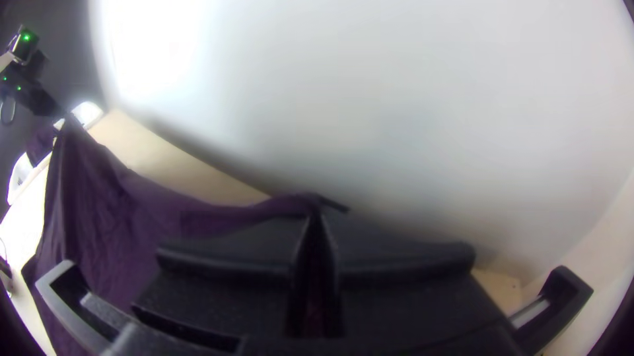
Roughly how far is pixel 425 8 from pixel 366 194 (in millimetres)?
329

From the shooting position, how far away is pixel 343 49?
0.958 feet

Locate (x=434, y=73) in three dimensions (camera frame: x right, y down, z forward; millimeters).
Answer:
(154, -103, 259)

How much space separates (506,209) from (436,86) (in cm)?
28.4

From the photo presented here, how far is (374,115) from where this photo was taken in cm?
32.9

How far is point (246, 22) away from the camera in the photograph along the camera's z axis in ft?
1.069

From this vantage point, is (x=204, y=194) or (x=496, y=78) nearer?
(x=496, y=78)

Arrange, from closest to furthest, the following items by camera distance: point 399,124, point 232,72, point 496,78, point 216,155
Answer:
point 496,78 < point 399,124 < point 232,72 < point 216,155

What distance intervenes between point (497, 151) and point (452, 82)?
5.36 inches

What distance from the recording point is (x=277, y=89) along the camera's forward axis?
0.377 meters

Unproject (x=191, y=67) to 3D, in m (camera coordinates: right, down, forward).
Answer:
(-0.291, -0.193, 0.439)

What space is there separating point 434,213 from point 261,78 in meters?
0.403

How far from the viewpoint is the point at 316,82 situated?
33.9 centimetres

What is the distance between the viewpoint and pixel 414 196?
0.377 metres

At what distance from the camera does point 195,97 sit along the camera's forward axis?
0.487m

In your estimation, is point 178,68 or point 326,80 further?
point 178,68

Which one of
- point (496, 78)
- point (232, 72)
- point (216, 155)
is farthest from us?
point (216, 155)

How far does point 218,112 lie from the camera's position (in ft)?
1.562

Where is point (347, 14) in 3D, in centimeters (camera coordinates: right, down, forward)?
(3.9, -18.3, 26.2)

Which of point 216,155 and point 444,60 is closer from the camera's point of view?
point 444,60

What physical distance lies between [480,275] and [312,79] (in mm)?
447

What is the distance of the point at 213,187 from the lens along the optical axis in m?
0.379

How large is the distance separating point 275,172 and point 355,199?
184mm
